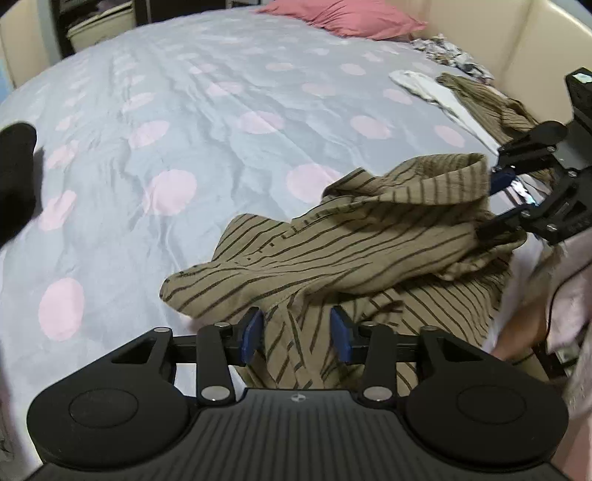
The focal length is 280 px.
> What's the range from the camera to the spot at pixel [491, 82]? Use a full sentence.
From the viewpoint of this photo, the spot at pixel [491, 82] is 74.3 cm away.
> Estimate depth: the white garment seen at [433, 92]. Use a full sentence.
The depth of the white garment seen at [433, 92] is 50.7 cm.
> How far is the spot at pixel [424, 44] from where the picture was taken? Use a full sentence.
From the viewpoint of this photo, the spot at pixel [424, 44] is 80.2 cm away.
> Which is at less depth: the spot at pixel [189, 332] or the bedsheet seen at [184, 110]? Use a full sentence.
Looking at the spot at pixel [189, 332] and the bedsheet seen at [184, 110], the camera sits closer to the spot at pixel [189, 332].
